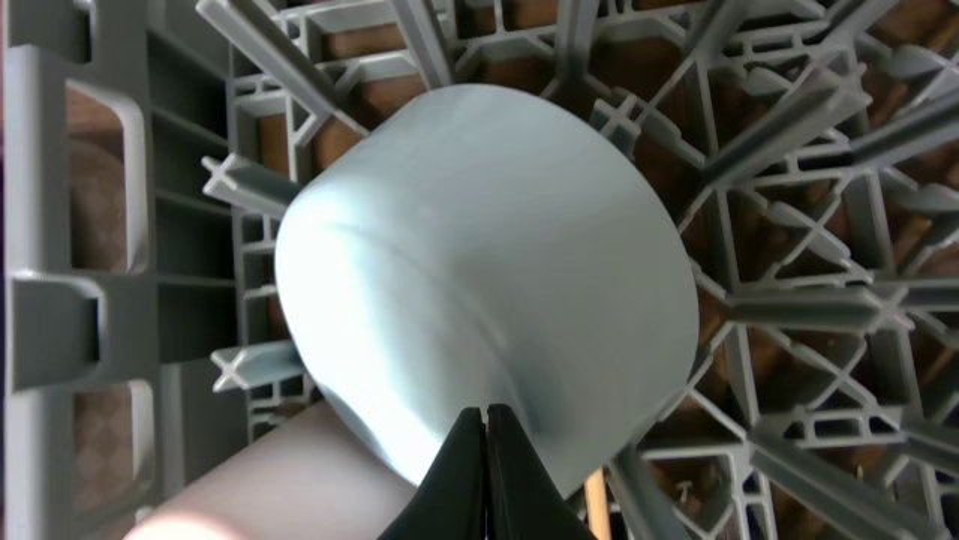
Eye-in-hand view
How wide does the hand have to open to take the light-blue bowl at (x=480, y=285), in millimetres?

About 102 mm

